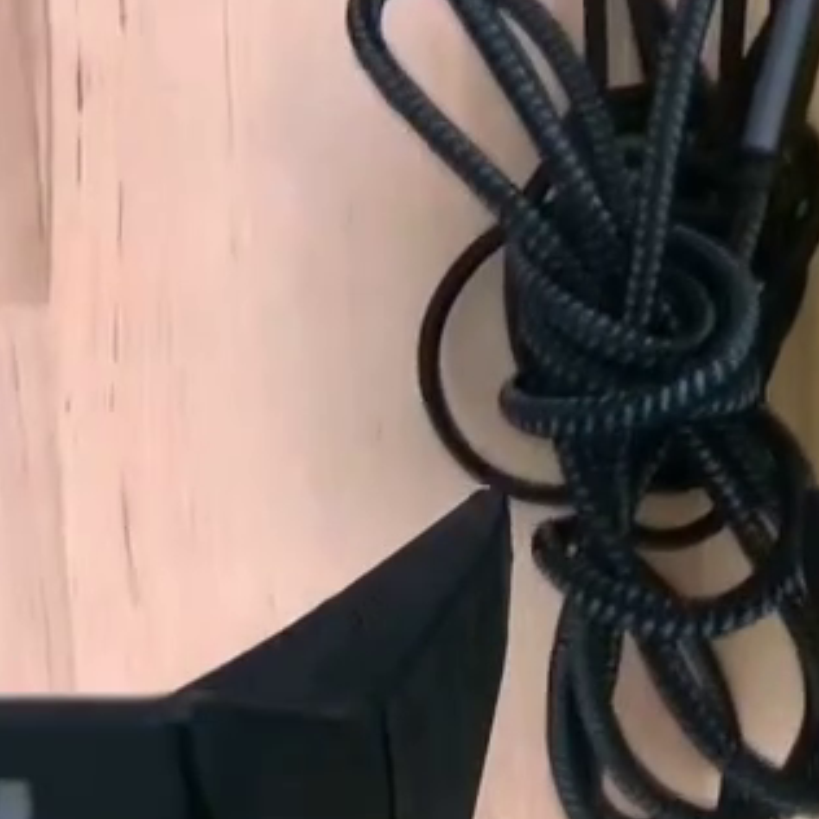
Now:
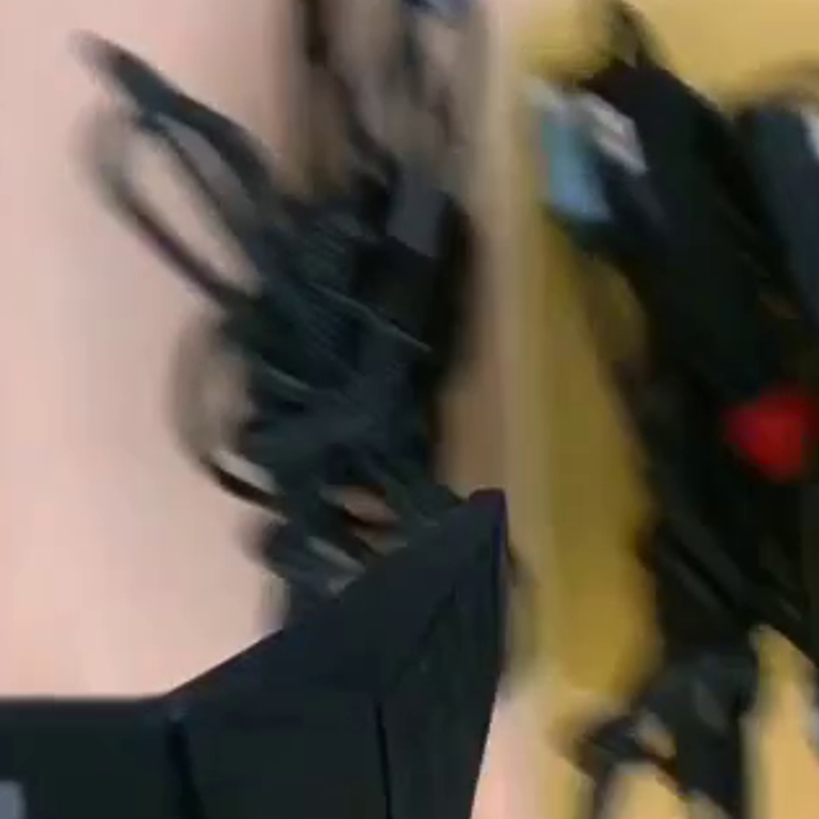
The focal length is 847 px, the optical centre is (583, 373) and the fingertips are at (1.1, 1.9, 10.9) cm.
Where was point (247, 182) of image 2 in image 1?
[546, 51]
